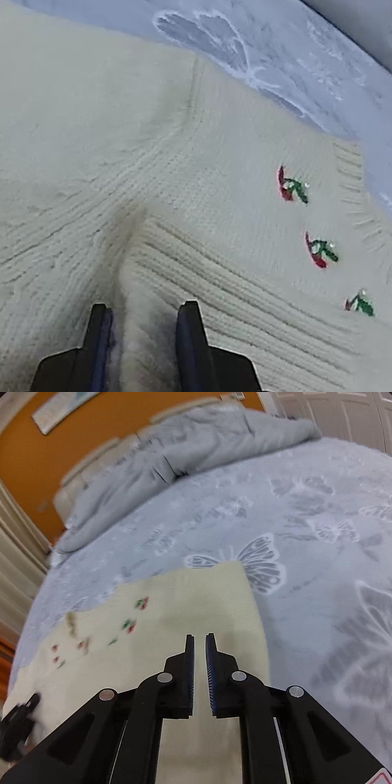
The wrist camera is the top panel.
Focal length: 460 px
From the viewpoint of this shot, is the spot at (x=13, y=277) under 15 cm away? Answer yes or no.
yes

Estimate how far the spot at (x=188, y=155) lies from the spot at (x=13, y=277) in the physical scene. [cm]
approx. 8.6 cm

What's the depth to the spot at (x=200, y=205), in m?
approx. 0.160 m

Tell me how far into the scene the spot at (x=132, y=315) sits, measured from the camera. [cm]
approx. 11.2 cm

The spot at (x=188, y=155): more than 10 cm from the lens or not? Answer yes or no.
yes

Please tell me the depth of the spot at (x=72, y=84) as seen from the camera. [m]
approx. 0.158 m

